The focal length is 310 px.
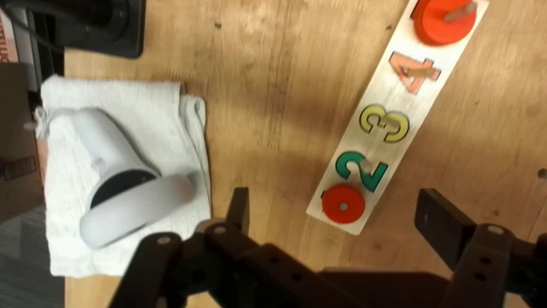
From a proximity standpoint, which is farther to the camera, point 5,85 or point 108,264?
point 5,85

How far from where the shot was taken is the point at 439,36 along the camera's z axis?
0.754 ft

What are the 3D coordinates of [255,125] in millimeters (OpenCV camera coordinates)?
(-18, -29, 290)

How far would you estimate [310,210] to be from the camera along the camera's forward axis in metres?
0.299

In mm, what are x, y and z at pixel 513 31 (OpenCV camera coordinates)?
(184, -95, 241)

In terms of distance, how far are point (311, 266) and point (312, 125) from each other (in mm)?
143

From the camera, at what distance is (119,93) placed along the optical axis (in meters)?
0.288

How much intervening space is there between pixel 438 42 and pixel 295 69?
0.111m

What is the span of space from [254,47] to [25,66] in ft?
2.220

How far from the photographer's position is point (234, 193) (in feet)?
0.474

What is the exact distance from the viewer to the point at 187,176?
301 mm

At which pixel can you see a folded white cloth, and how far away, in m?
[162, 120], 0.282 m

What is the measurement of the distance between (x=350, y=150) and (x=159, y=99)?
17.6 centimetres

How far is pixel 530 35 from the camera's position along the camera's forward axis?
0.787 feet

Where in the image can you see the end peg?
[460,12]

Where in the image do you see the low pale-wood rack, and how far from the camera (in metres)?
(398, 99), 0.261 metres

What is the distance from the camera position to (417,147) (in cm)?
27.2

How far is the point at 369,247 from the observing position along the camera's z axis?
0.301 m

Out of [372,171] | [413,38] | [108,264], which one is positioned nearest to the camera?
[413,38]

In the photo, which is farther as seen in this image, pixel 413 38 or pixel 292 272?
pixel 413 38
